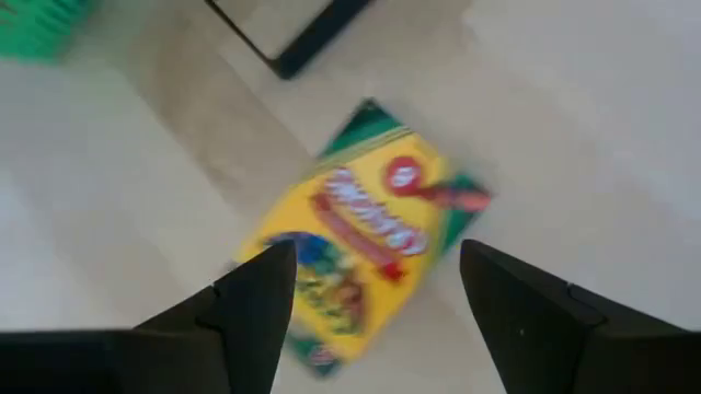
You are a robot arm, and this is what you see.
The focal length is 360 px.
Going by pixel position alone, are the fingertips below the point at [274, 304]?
no
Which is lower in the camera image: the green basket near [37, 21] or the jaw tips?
the jaw tips
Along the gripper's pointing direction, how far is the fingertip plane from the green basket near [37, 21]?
10.6 cm
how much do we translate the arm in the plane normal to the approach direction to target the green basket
17.1 cm left, then 7.5 cm up
